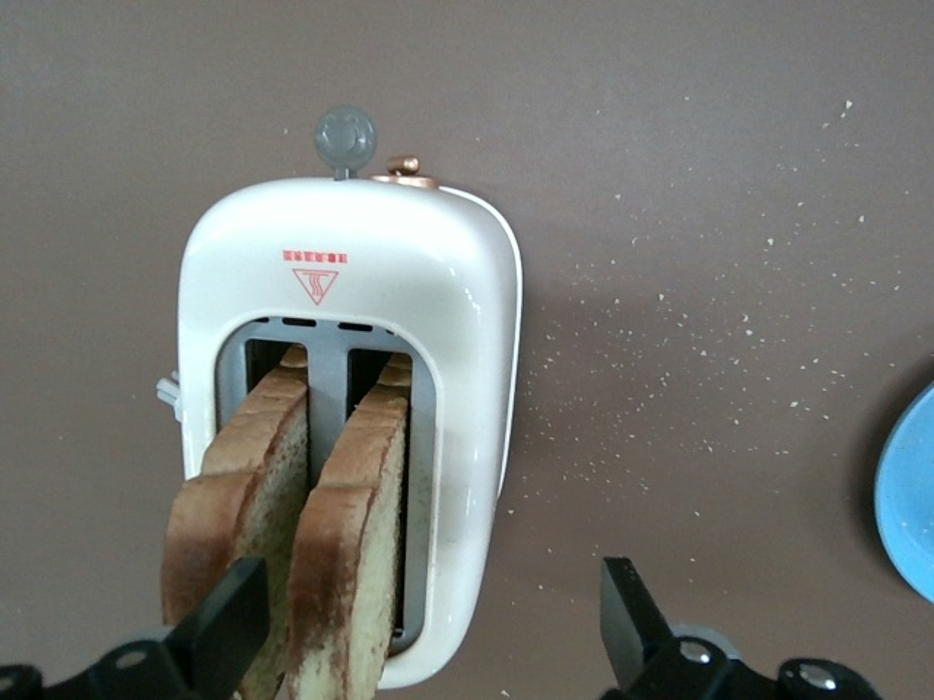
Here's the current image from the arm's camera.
Which direction, left or right, would a camera pan that heads toward the blue plate seen at (907, 465)?
Answer:
right
Suppose the image is mirrored across its horizontal midline. Is the blue plate seen at (907, 465) then right or left of centre?
Answer:
right
